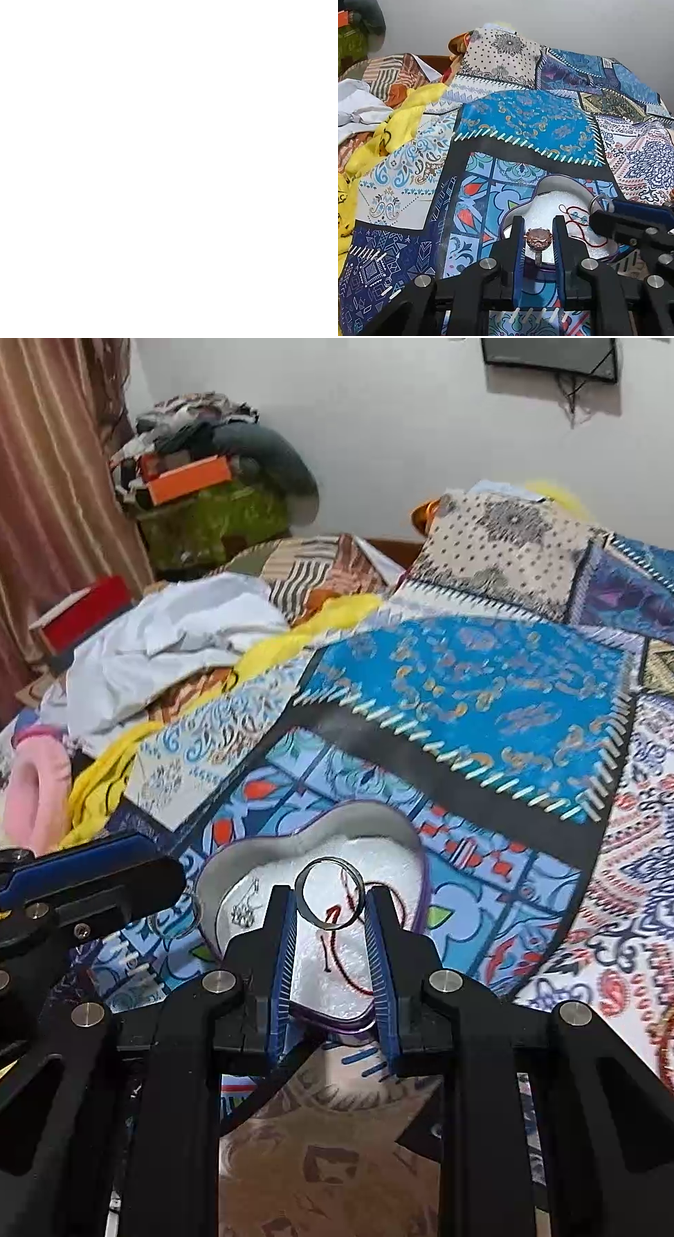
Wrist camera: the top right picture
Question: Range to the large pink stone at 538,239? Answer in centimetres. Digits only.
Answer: 12

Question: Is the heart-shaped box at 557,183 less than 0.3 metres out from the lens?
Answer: yep

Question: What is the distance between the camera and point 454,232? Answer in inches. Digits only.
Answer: 7

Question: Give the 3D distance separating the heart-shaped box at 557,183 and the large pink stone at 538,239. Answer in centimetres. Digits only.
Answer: 10

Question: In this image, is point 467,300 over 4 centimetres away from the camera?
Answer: yep

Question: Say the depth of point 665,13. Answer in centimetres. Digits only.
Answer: 96

